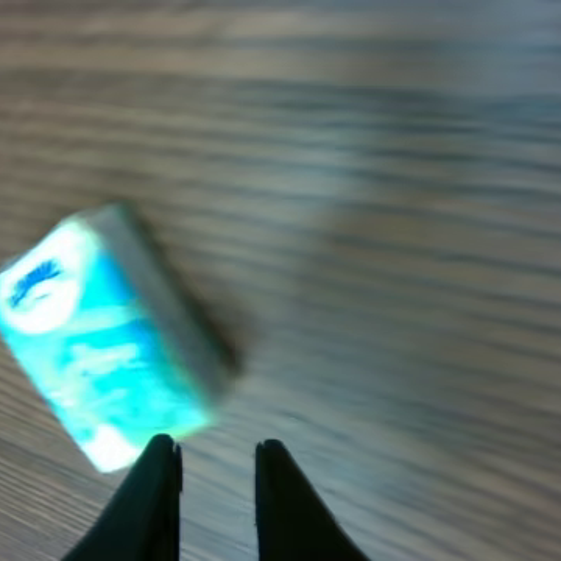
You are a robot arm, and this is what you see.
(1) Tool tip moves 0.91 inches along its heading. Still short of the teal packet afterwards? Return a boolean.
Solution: true
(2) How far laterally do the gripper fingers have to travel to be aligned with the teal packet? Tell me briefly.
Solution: From here, 1.2 inches left.
